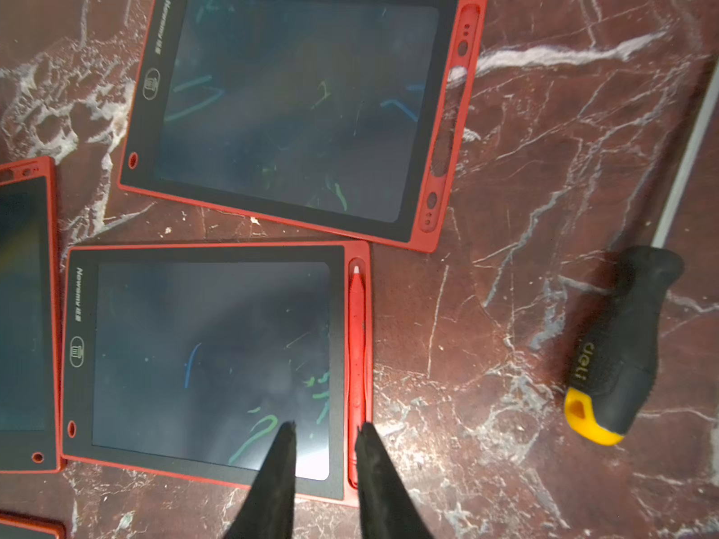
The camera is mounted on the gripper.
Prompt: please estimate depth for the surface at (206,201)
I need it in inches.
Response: Roughly 7.6 inches.

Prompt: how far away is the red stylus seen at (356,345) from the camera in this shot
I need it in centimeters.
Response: 18.0 centimeters.

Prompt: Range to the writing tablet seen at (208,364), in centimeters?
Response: The depth is 18.9 centimeters.

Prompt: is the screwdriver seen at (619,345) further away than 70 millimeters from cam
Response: yes

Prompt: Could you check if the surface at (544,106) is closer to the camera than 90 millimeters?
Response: no

